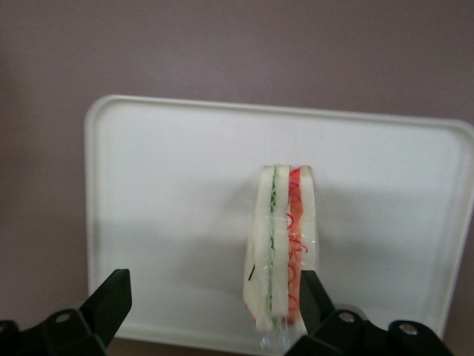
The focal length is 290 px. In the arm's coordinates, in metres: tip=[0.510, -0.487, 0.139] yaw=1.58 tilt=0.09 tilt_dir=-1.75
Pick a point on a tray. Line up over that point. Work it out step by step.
Tray: at (173, 167)
Spot straight below the gripper: (237, 213)
Error right in the image ≈ -0.065 m
Error up in the image ≈ 0.048 m
Image right, in the arm's axes = (cos(yaw), sin(yaw)) = (cos(1.58), sin(1.58)) = (-0.009, 1.000)
Image up, in the arm's axes = (-sin(yaw), cos(yaw)) = (-1.000, -0.009)
Move = error right × image right + error up × image up = -0.065 × (-0.009, 1.000) + 0.048 × (-1.000, -0.009) = (-0.047, -0.065) m
New position = tip + move = (0.510, -0.487) + (-0.047, -0.065) = (0.463, -0.552) m
Length of the move = √((-0.047)² + (-0.065)²) = 0.080 m
Lined up before moving (within 0.02 m)? 0.080 ≥ 0.02, so no
